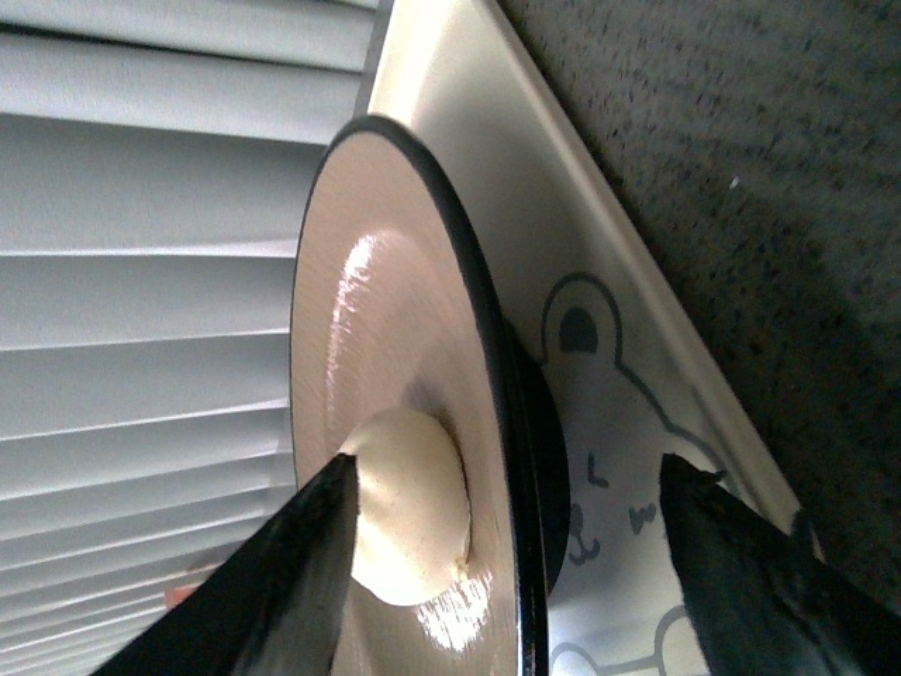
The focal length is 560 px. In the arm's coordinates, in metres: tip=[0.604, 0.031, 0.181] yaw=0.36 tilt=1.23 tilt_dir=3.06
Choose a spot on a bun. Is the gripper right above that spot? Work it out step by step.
Bun: at (411, 509)
Where the gripper would land: (686, 447)
Gap right in the image ≈ -0.052 m
Gap up in the image ≈ -0.027 m
Image right, in the arm's axes = (cos(yaw), sin(yaw)) = (cos(0.36), sin(0.36)) = (0.936, 0.352)
Image up, in the arm's axes = (-sin(yaw), cos(yaw)) = (-0.352, 0.936)
Move = gap right × image right + gap up × image up = -0.052 × (0.936, 0.352) + (-0.027) × (-0.352, 0.936) = (-0.039, -0.044) m
Target = tip + move = (0.604, 0.031) + (-0.039, -0.044) = (0.565, -0.013) m
Distance to move = √((-0.039)² + (-0.044)²) = 0.059 m
Lined up (within 0.02 m)? 0.059 ≥ 0.02, so no
